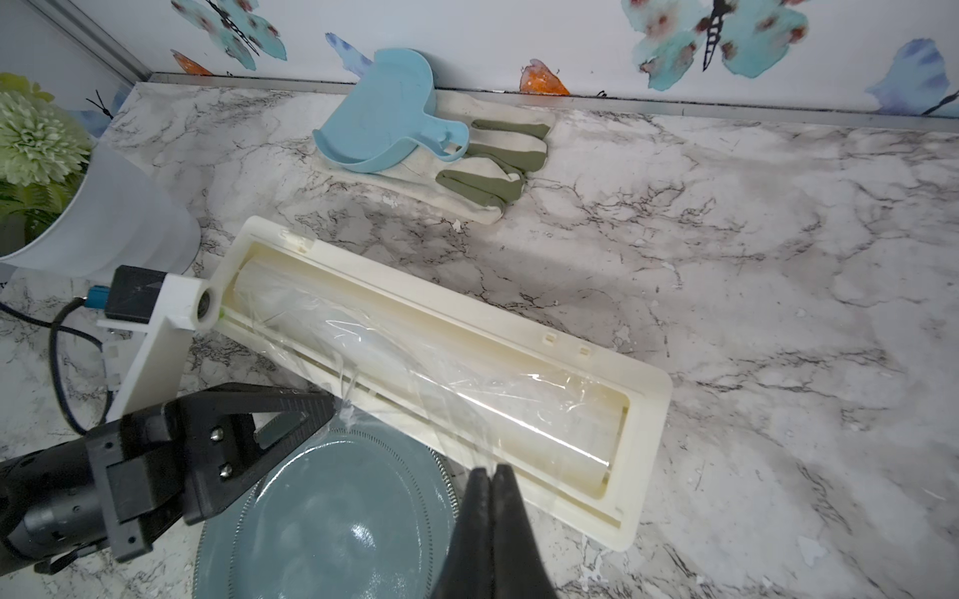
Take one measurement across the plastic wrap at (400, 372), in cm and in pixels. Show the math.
True span ≈ 27.1 cm
Opposite edges: (231, 304), (613, 458)
Span in the image = √((613 − 231)² + (458 − 304)²) = 412 px
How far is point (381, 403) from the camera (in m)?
0.216
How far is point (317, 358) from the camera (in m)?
0.227
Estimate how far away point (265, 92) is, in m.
0.459
